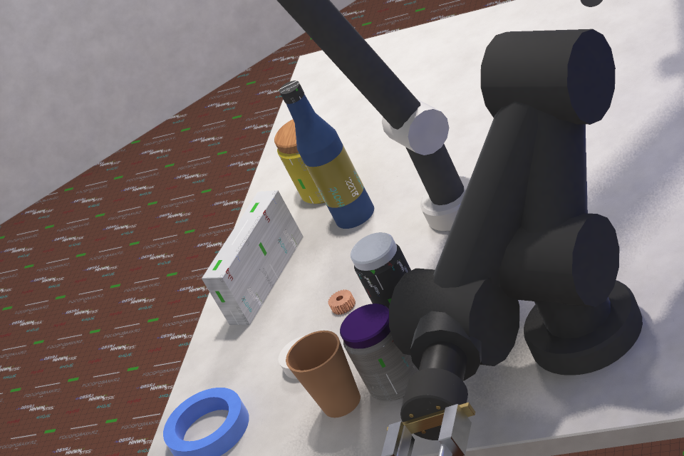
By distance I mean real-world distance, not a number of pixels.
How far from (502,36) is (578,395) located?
417 millimetres

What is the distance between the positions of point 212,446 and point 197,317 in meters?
1.82

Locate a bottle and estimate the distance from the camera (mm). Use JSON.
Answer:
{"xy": [327, 161], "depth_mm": 2210}

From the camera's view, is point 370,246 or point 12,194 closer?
point 370,246

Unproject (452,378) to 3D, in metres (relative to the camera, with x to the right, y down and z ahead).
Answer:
(0.120, 0.164, 1.736)

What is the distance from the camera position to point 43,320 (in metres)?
4.07

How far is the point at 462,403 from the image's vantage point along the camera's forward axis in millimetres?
1730

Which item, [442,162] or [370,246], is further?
[442,162]

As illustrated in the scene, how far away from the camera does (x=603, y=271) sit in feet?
5.93

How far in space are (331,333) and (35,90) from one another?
269.1 cm

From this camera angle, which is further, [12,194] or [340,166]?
[12,194]

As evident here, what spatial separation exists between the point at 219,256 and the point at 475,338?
0.51m

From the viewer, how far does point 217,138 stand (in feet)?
14.56

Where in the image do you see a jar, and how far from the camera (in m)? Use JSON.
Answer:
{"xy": [376, 352], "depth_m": 1.896}

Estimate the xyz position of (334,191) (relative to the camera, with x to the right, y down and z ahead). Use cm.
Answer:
(-1.0, -5.1, 223.8)

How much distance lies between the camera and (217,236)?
4.04m

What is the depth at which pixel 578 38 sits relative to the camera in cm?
174.0

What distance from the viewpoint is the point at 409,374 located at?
6.331ft

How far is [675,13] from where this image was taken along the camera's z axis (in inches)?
93.21
